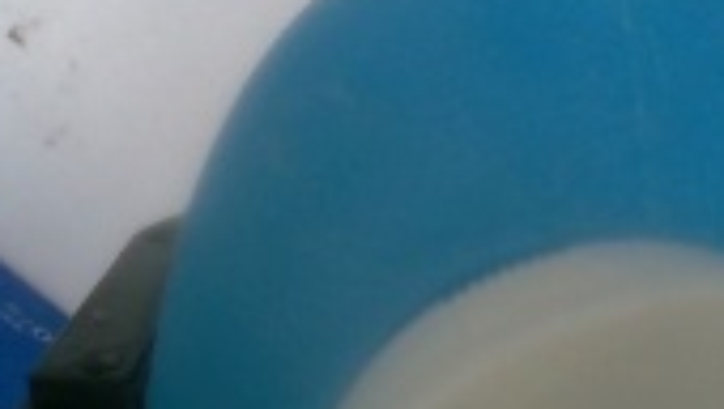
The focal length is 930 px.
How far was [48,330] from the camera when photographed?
1.180 feet

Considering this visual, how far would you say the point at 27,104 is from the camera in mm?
367

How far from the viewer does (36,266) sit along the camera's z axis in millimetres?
377

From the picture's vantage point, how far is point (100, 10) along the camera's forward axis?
36.1 cm

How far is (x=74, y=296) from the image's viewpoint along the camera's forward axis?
0.378 metres

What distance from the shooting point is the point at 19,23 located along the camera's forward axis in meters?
0.363

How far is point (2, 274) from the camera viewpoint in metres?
0.370

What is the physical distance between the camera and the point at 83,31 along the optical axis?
36.2cm
